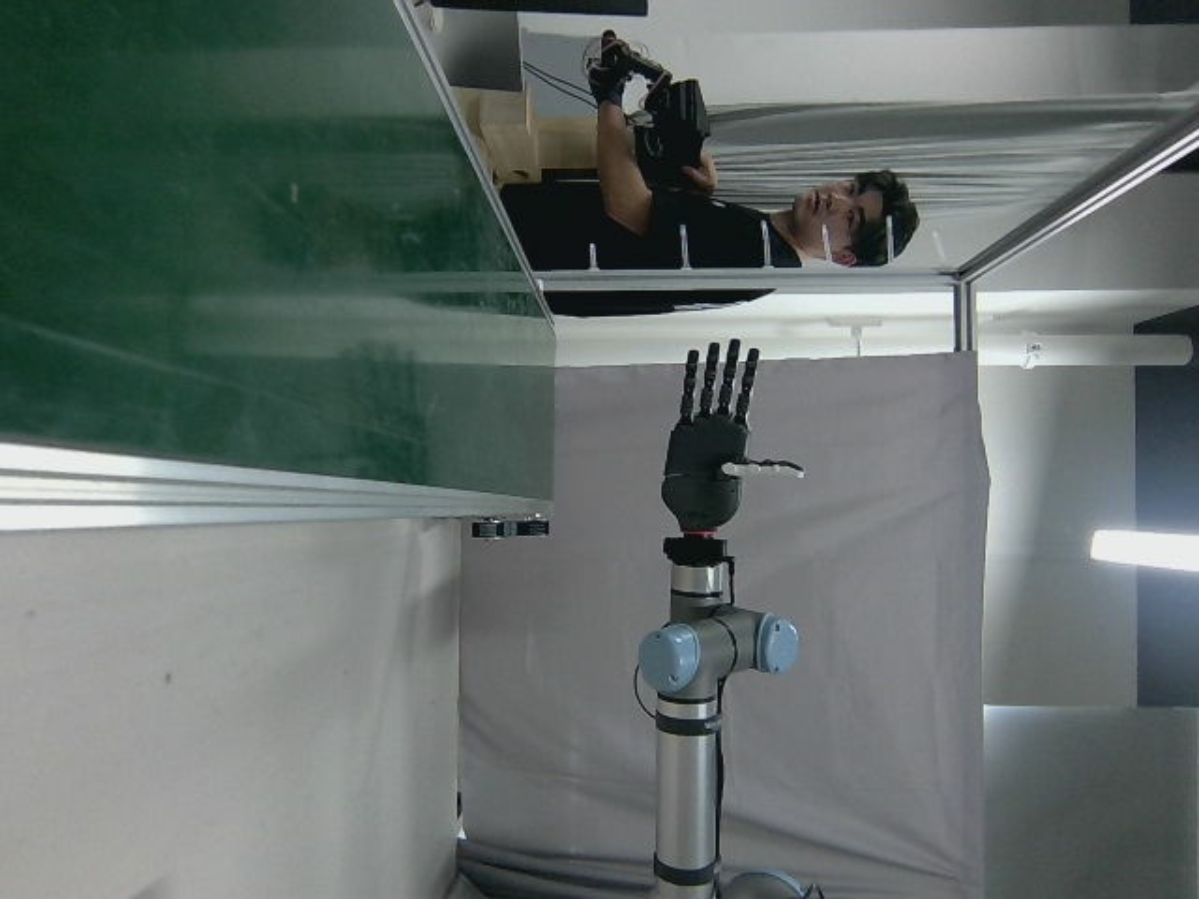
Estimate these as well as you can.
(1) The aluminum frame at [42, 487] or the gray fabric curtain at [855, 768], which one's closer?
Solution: The aluminum frame.
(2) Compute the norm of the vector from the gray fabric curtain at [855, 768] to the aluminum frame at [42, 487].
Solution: 157.1 centimeters.
